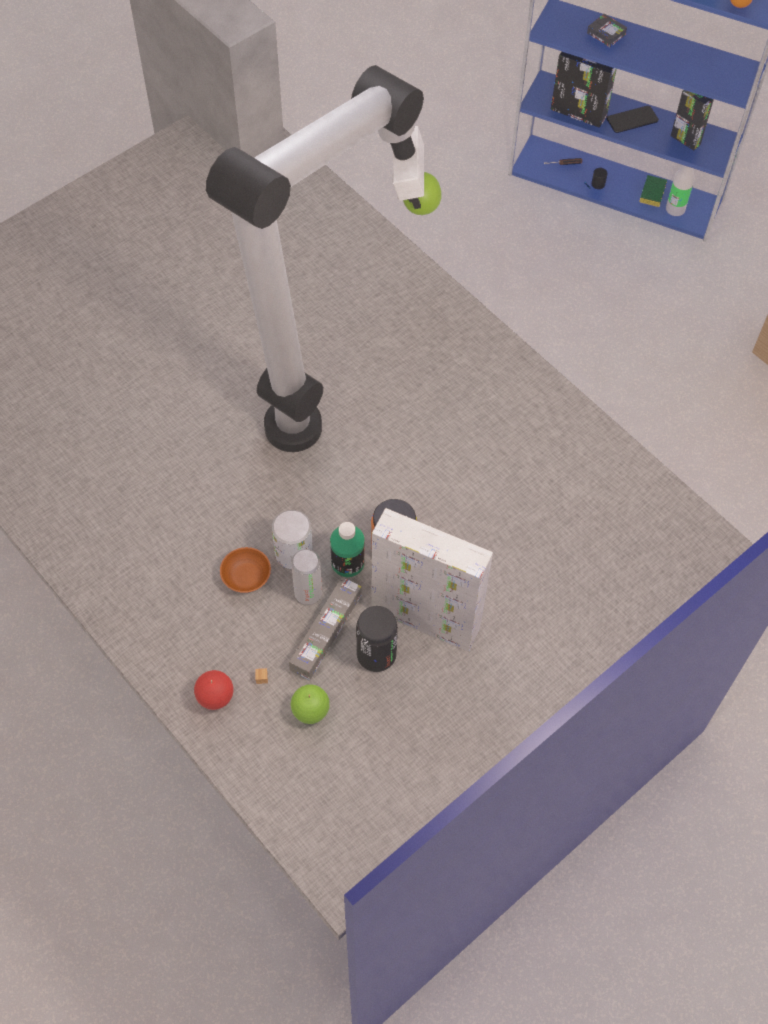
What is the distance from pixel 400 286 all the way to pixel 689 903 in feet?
5.150

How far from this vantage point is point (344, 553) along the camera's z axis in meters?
2.521

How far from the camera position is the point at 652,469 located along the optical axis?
2.731 meters

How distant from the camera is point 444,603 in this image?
7.883ft

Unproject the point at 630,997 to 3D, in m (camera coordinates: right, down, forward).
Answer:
(0.554, 1.092, 3.031)

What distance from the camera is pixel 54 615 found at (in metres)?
3.487

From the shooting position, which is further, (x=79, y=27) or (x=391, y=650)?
(x=79, y=27)

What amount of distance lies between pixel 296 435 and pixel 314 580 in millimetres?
367

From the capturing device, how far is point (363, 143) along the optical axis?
432.7 cm

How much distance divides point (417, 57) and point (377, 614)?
272.5 cm

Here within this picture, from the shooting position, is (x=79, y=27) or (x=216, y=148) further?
(x=79, y=27)

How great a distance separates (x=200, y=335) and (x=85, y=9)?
2.288 meters

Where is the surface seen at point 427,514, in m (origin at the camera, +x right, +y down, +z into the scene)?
(0.086, 0.005, 2.673)

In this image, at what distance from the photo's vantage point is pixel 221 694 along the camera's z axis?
2.418m

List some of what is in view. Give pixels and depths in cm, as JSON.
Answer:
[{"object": "can", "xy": [290, 535], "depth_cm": 252.1}, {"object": "bottle", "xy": [347, 550], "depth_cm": 251.8}]

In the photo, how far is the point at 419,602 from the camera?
2445 mm

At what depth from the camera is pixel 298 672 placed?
98.03 inches
